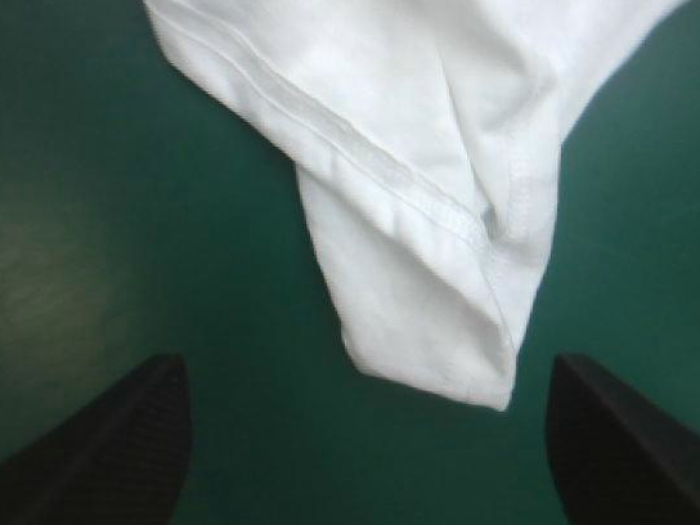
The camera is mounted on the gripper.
camera depth of the point at (631, 155): 197 mm
range to the point at (694, 76): 192 mm
nearer of the T-shirt located at (412, 148) and the point at (644, 351): the T-shirt located at (412, 148)
